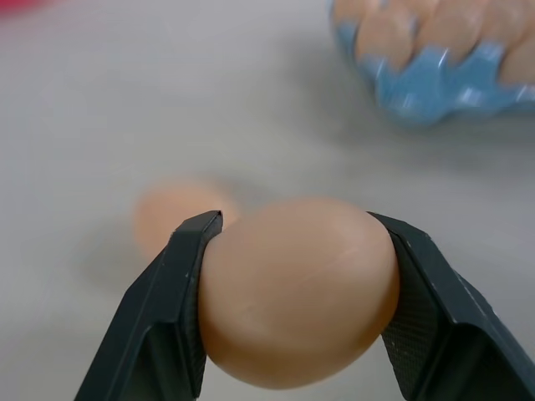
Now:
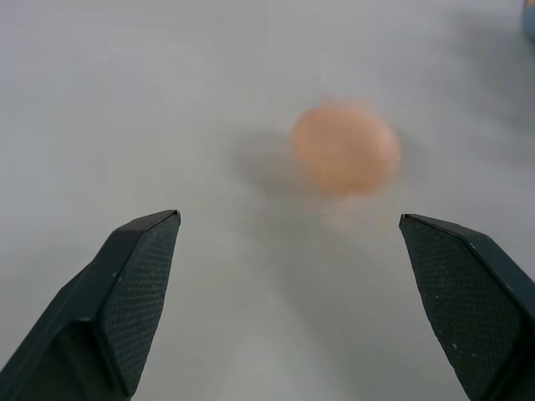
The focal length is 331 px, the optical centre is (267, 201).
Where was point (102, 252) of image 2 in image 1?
on the gripper
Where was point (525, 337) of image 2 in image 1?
on the gripper
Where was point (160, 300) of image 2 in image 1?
on the gripper
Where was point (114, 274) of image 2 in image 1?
on the gripper
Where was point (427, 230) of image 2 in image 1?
on the gripper
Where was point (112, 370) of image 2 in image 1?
on the gripper
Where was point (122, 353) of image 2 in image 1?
on the gripper
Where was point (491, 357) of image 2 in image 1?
on the gripper
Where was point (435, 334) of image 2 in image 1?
on the gripper
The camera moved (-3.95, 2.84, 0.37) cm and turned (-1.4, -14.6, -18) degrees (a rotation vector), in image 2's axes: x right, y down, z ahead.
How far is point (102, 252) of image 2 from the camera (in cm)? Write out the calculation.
In image 1: it moves with the camera, so can't triangulate
Depth ≈ 6.8 cm
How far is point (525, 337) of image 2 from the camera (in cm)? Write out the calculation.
In image 1: it moves with the camera, so can't triangulate
Depth ≈ 5.6 cm
